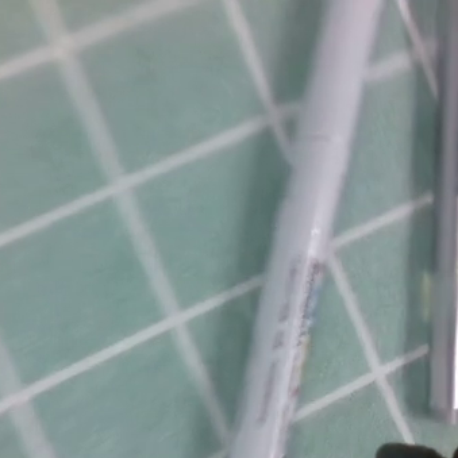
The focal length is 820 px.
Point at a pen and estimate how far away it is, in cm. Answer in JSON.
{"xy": [333, 97], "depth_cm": 23.3}
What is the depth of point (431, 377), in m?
0.25
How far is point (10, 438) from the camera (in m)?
0.23
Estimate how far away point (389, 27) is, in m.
0.25
